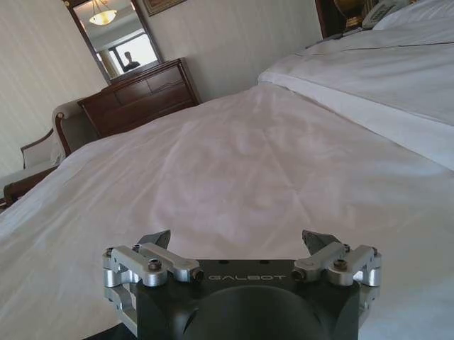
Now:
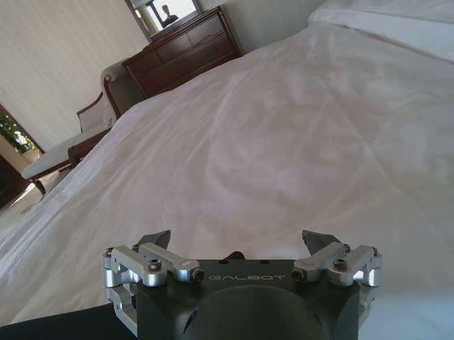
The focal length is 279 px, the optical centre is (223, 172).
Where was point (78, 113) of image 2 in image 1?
[22, 149]
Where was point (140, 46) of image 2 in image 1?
[99, 87]
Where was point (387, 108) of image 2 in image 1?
[313, 161]
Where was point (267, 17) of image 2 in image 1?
[223, 72]
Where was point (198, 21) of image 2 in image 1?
[159, 70]
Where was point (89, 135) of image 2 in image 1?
[33, 172]
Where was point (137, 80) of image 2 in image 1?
[93, 119]
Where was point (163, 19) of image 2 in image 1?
[125, 64]
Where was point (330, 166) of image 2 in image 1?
[263, 211]
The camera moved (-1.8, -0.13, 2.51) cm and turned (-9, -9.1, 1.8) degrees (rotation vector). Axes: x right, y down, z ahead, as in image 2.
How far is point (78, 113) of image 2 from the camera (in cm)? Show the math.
Same point in image 1: (22, 149)
Lens distortion: small
With the camera's turn undone = (22, 149) rotated by (9, 9.1, -1.8) degrees = (78, 113)
Parallax in x = 78 - 78 = 0 px, too small to triangulate
Depth by eye ≈ 368.8 cm
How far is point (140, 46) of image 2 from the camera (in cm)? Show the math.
Same point in image 1: (99, 87)
Lens distortion: small
With the camera's turn undone = (99, 87) rotated by (9, 9.1, -1.8) degrees = (140, 46)
Parallax in x = 140 - 140 = 0 px, too small to triangulate
Depth by eye ≈ 322.5 cm
